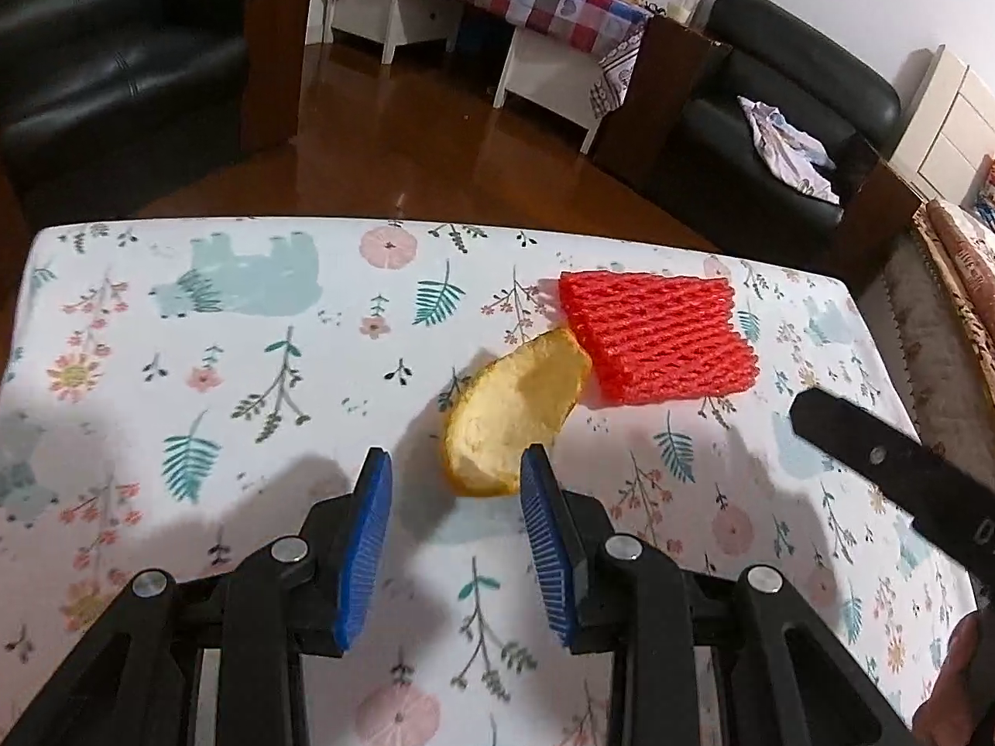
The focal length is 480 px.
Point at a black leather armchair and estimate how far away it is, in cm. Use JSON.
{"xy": [90, 72], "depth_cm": 60.2}
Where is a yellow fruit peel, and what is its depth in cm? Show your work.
Position in the image: (516, 404)
Edge pixels: (471, 382), (553, 441)
Apparent size = √((553 − 471)² + (441 − 382)²) = 101 px
Actual size ≈ 3.4 cm
Distance = focal length × actual size ÷ apparent size = 480 × 3.4 ÷ 101 = 16.2 cm
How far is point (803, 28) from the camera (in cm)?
110.3
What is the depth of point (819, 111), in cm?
116.3
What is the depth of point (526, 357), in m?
0.167
